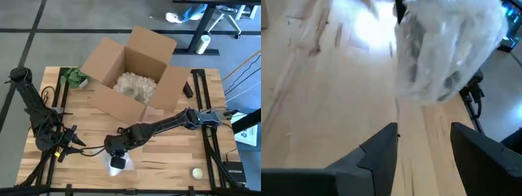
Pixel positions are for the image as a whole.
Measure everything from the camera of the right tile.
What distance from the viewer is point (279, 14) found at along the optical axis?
1.320 feet

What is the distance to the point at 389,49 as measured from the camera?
0.436 metres

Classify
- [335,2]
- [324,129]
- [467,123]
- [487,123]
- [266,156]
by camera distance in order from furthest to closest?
[487,123] > [335,2] > [467,123] > [324,129] > [266,156]

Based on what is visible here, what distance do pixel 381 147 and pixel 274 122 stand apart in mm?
220

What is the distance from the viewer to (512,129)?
4.746ft

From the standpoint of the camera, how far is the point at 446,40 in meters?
0.171

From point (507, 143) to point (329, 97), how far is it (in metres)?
0.743

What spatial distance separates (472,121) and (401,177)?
7.13 inches

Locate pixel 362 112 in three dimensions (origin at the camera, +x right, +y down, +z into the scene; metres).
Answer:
(-0.042, 0.021, 0.294)

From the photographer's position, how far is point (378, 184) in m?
0.068

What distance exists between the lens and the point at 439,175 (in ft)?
0.846

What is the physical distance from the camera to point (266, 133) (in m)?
0.234

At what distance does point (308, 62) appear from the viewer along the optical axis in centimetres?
33.3

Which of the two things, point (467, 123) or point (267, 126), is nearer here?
point (267, 126)

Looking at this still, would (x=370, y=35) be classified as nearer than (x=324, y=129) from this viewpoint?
No

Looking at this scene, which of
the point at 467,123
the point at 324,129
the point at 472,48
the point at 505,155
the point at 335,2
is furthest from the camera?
the point at 335,2

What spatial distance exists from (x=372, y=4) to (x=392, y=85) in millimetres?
340

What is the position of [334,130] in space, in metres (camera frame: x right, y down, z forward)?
(-0.074, 0.043, 0.260)

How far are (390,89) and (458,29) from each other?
0.625 feet

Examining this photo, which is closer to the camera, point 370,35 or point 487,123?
point 370,35

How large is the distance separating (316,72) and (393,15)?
33.3 centimetres

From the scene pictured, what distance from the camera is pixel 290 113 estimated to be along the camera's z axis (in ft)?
0.853

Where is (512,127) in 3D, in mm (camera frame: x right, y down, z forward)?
(944, 233, 1464)
